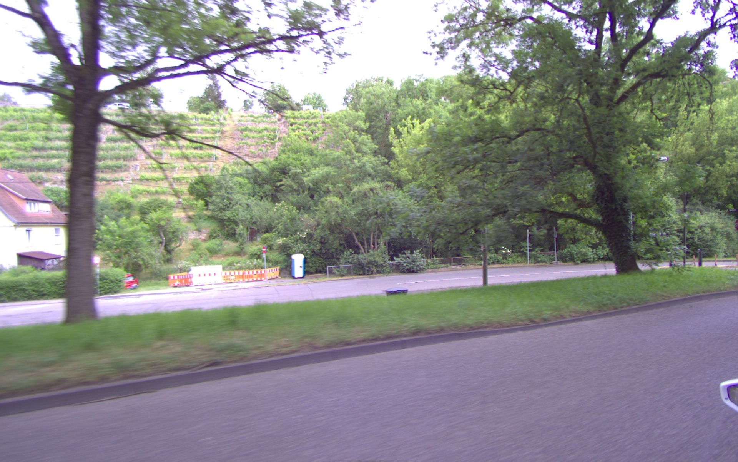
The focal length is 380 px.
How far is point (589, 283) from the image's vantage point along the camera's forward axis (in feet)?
29.1

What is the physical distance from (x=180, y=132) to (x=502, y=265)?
27.3 m

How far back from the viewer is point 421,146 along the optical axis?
1104 cm

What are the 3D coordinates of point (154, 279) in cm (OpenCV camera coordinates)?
(-1968, 398, 3431)

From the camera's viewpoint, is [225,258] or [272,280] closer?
[272,280]

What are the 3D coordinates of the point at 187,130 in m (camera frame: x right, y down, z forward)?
(-3.90, -2.09, 8.00)

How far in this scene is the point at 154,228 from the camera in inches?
1478

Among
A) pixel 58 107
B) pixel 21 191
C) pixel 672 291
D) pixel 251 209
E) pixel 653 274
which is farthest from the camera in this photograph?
pixel 251 209

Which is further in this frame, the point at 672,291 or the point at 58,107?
the point at 672,291

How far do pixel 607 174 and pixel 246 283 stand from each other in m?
26.8

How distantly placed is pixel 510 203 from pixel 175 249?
39.8m

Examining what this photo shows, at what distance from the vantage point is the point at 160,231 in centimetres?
3768

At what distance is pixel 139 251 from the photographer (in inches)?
1351

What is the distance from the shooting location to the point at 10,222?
32.8 m

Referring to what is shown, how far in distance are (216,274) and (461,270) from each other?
22653 millimetres

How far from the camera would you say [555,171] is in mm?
10567

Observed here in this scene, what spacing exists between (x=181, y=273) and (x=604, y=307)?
1284 inches

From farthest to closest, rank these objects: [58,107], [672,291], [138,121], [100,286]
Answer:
[100,286]
[672,291]
[138,121]
[58,107]

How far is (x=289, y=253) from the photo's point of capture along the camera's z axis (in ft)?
125

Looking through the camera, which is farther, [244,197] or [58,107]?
[244,197]

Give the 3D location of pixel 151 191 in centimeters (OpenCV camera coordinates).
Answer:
(-3299, -610, 5665)

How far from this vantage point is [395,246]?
42.7 metres

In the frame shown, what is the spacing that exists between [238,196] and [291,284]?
2566 centimetres
